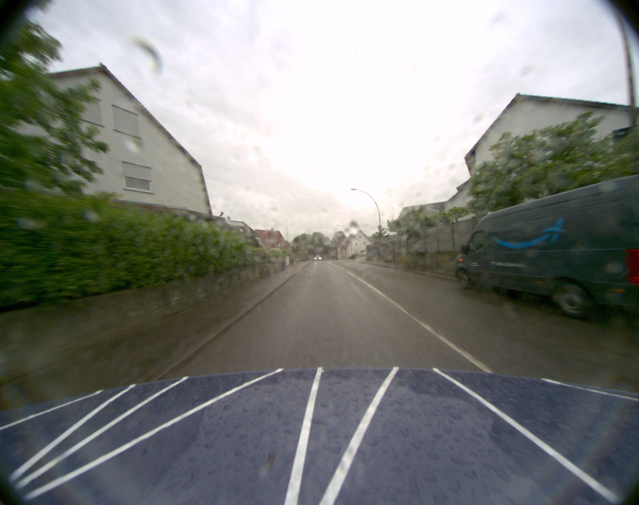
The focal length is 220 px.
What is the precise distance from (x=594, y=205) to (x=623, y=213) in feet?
1.64

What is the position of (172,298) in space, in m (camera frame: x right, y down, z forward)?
(-3.82, 1.11, 5.78)

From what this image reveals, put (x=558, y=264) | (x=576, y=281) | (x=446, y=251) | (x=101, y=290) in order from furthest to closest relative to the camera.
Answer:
(x=446, y=251) > (x=558, y=264) > (x=576, y=281) > (x=101, y=290)

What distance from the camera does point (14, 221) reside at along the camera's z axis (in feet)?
9.16

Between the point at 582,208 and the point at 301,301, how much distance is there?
7.16m

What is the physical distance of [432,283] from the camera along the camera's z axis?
10959 millimetres

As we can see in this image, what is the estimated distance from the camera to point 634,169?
542 cm

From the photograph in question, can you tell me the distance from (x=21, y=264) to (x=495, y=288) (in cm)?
991

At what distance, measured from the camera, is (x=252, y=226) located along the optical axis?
58432 mm

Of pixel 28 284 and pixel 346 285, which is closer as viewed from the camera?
pixel 28 284

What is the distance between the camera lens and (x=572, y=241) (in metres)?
4.46

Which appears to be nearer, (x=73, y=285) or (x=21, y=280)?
(x=21, y=280)

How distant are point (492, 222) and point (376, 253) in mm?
27469

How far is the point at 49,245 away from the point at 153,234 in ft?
5.71

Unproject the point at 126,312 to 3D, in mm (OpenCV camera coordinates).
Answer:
(-3816, 1114, 4400)

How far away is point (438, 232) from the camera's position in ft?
52.0

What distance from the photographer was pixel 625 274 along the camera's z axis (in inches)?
146

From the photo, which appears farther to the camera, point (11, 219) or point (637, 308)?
point (637, 308)

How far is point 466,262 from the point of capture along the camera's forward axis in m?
8.00

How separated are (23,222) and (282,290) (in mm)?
8224

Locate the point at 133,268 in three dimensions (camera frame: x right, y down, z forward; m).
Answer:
(-3.67, 0.26, 4.39)

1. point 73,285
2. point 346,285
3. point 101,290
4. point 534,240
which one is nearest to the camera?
point 73,285

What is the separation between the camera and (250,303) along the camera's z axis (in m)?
7.39
